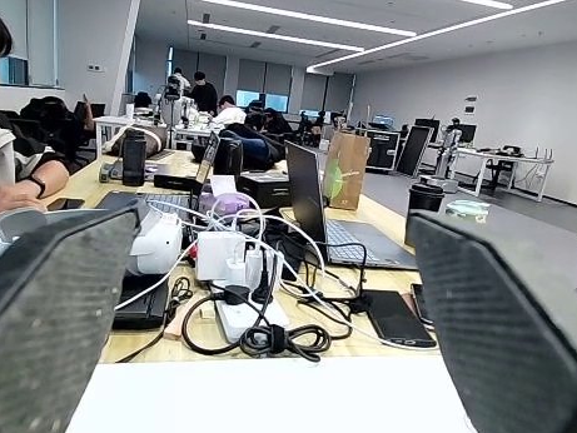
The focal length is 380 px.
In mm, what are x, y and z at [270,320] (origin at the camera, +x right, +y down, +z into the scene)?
(-26, 150, 545)

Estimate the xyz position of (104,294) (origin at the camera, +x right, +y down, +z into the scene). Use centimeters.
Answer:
(-3.9, 1.7, 8.0)

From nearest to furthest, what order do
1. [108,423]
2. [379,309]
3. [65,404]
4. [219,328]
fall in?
[65,404] → [108,423] → [219,328] → [379,309]

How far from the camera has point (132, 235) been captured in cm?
9.3

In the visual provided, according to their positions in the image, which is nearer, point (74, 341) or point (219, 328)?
point (74, 341)

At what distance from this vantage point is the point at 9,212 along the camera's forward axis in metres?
0.621

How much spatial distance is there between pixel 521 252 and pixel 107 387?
44.7 centimetres

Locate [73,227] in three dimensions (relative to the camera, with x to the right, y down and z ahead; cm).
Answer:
(-4.1, 0.2, 7.0)

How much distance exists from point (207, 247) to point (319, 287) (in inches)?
9.64

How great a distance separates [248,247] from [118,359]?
0.257 metres

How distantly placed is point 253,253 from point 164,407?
0.273 metres

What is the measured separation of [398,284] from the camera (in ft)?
2.644

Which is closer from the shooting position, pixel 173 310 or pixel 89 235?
pixel 89 235

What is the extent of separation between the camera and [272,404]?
0.416 metres

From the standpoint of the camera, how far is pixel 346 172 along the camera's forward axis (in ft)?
4.652

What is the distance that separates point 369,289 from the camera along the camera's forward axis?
73.1cm

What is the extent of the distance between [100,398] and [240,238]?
307 mm

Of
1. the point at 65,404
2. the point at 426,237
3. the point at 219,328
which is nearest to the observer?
the point at 65,404

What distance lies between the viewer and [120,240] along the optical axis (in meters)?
0.086

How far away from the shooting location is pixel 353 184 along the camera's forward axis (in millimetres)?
1435

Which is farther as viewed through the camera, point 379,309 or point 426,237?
point 379,309

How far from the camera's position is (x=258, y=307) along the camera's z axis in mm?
577

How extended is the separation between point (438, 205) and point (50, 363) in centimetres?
108.2
